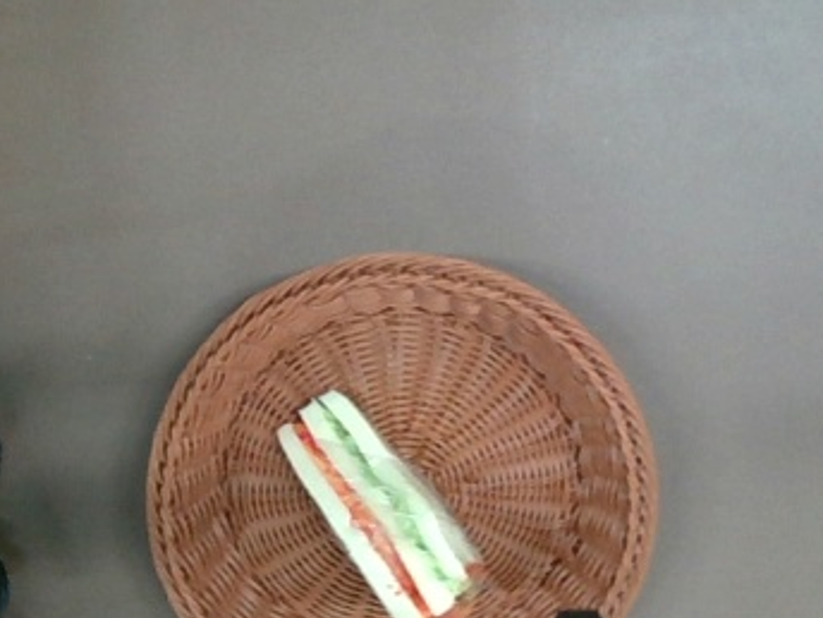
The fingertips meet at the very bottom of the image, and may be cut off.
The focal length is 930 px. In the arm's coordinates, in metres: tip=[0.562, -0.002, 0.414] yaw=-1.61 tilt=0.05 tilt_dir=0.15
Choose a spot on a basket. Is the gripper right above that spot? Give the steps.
Basket: at (496, 394)
Where the gripper would land: (386, 327)
Error right in the image ~ 0.066 m
Error up in the image ~ -0.042 m
Image right, in the arm's axes = (cos(yaw), sin(yaw)) = (cos(-1.61), sin(-1.61)) = (-0.039, -0.999)
Image up, in the arm's axes = (-sin(yaw), cos(yaw)) = (0.999, -0.039)
Move = error right * image right + error up * image up = 0.066 * (-0.039, -0.999) + (-0.042) * (0.999, -0.039) = (-0.045, -0.064) m
Target = tip + move = (0.562, -0.002) + (-0.045, -0.064) = (0.517, -0.066) m
Distance to move = sqrt((-0.045)**2 + (-0.064)**2) = 0.078 m
Lined up (within 0.02 m)? 0.078 >= 0.02, so no
